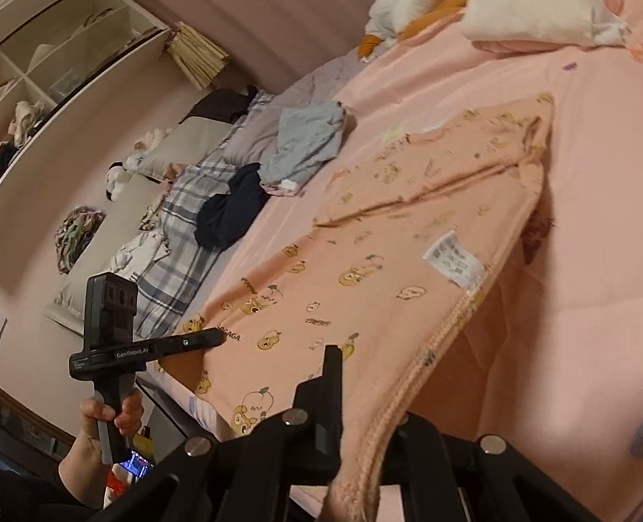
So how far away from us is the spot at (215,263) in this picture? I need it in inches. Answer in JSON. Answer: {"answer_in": 37.9}
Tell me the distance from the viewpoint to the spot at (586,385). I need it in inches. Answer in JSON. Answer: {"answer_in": 4.6}
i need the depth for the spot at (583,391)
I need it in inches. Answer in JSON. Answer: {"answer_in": 4.5}
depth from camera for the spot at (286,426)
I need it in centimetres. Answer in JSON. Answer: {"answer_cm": 7.6}
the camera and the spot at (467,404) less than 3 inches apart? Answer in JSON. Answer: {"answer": false}
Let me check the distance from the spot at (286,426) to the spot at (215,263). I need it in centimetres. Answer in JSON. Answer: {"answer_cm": 94.6}
